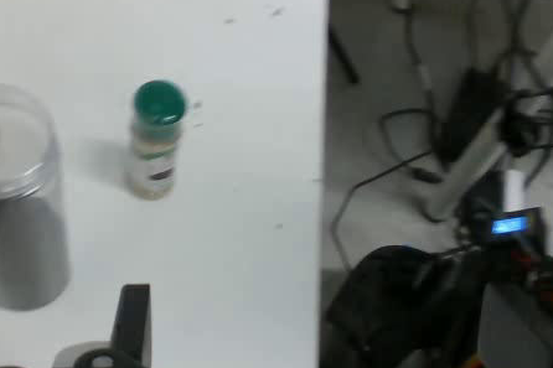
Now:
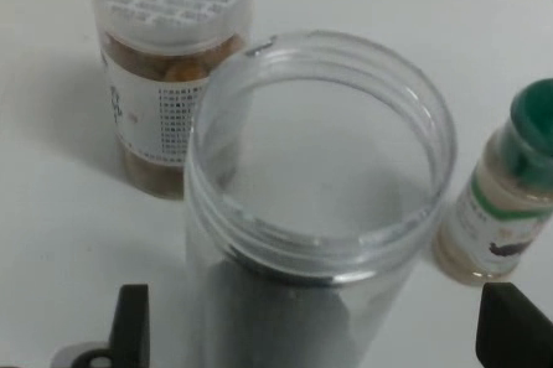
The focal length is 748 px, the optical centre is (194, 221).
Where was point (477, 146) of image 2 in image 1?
hidden
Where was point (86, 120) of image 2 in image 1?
out of view
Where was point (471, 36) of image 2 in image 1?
[147, 39]
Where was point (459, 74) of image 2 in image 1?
[140, 67]
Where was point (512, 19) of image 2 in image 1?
[173, 25]
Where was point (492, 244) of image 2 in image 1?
[149, 175]
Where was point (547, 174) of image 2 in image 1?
[156, 134]
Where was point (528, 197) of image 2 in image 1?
[155, 146]
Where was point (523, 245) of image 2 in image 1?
[166, 174]
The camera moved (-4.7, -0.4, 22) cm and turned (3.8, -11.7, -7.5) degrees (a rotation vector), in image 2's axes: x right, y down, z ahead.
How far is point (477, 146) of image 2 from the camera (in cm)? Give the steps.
Same point in image 1: hidden, so can't triangulate
Estimated depth ≈ 38.9 cm
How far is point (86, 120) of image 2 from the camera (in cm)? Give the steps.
Same point in image 1: out of view, so can't triangulate
Estimated depth ≈ 39.9 cm
